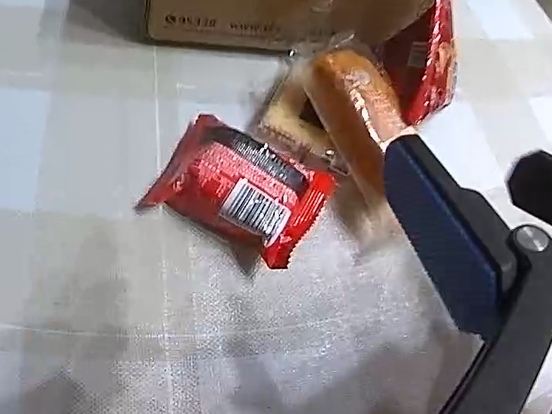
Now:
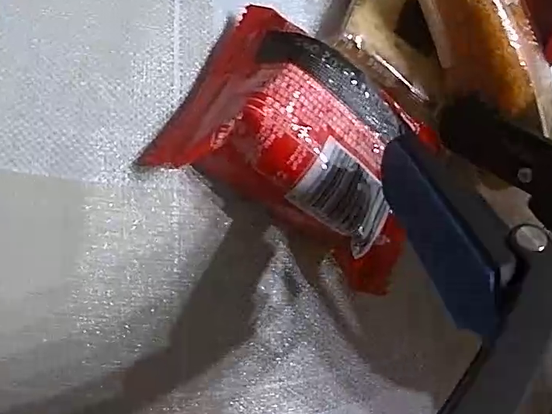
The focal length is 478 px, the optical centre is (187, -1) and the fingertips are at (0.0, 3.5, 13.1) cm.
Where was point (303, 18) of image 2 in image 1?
[238, 117]
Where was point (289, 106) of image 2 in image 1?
[214, 164]
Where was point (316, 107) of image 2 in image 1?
[231, 164]
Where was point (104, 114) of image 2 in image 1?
[117, 182]
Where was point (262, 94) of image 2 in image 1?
[199, 159]
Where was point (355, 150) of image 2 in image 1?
[258, 186]
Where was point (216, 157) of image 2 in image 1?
[179, 197]
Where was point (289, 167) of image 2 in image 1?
[216, 196]
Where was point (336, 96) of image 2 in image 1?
[244, 158]
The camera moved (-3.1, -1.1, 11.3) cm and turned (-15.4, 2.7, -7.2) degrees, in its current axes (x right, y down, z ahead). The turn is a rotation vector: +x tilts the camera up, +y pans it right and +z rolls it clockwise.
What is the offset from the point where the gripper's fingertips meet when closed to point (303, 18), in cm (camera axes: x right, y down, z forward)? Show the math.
Match in image 1: (238, 117)
Lens distortion: small
Without the rotation = (238, 117) rotated by (15.4, -2.7, 7.2) degrees = (207, -10)
Parallax in x = 207 - 303 = -96 px
Pixels from centre = 207 - 187 = 20 px
Depth = (focal length * move right - pixels from centre * move ahead) / parallax = (478 * (-3.1) - 20 * 11.3) / (-96) = (-1481.8 - 226) / (-96) = -1707.8 / (-96) = 17.8 cm
Right of the camera = (x - centre x) * depth / focal length = (303 - 187) * 17.8 / 478 = 4.3 cm
Down from the camera = (y - centre y) * depth / focal length = (18 - (-1)) * 17.8 / 478 = 0.7 cm
Offset = (right, down, depth) - fingertips = (4.3, 0.7, 17.8) - (0.0, 3.5, 13.1) = (4.3, -2.8, 4.7) cm
Between the fingers? no
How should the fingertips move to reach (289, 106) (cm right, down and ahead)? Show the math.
Match in image 1: (214, 164)
Lens distortion: small
Without the rotation = (214, 164) rotated by (15.4, -2.7, 7.2) degrees = (179, 30)
Parallax in x = 179 - 289 = -110 px
Pixels from centre = 179 - 187 = -8 px
Depth = (focal length * move right - pixels from centre * move ahead) / parallax = (478 * (-3.1) - (-8) * 11.3) / (-110) = (-1481.8 - (-90.4)) / (-110) = -1391.4 / (-110) = 12.6 cm
Right of the camera = (x - centre x) * depth / focal length = (289 - 187) * 12.6 / 478 = 2.7 cm
Down from the camera = (y - centre y) * depth / focal length = (106 - (-1)) * 12.6 / 478 = 2.8 cm
Offset = (right, down, depth) - fingertips = (2.7, 2.8, 12.6) - (0.0, 3.5, 13.1) = (2.7, -0.7, -0.5) cm
Between the fingers? maybe
